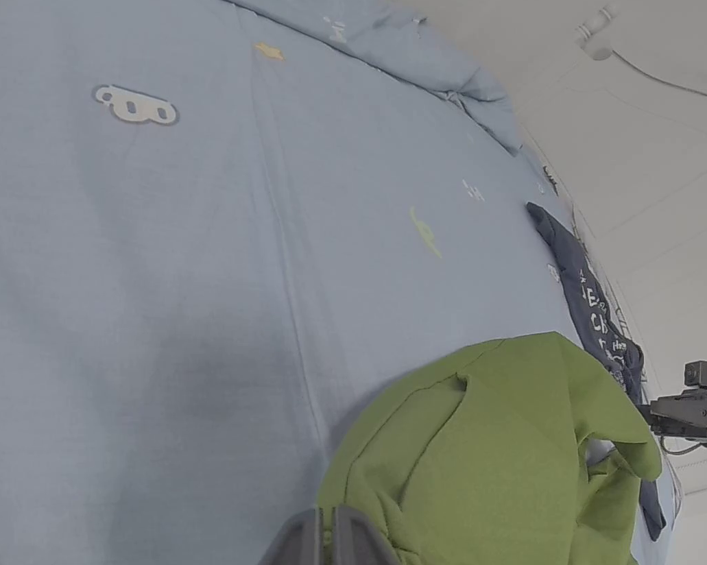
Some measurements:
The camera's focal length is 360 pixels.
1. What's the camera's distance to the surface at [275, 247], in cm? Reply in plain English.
From the viewpoint of this photo, the surface at [275, 247] is 19.0 centimetres away.
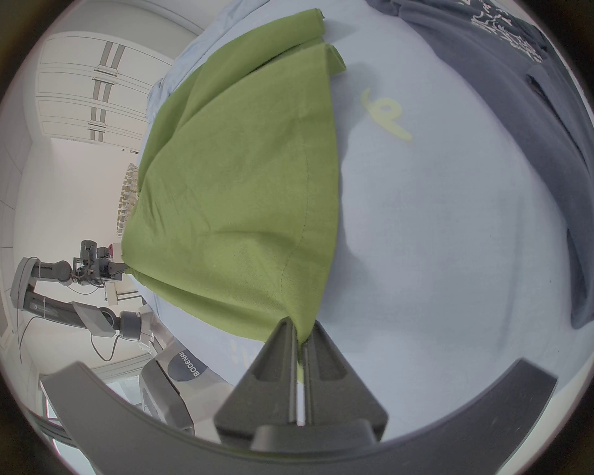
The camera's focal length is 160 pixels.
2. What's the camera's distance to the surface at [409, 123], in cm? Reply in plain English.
From the viewpoint of this photo, the surface at [409, 123] is 6.5 centimetres away.
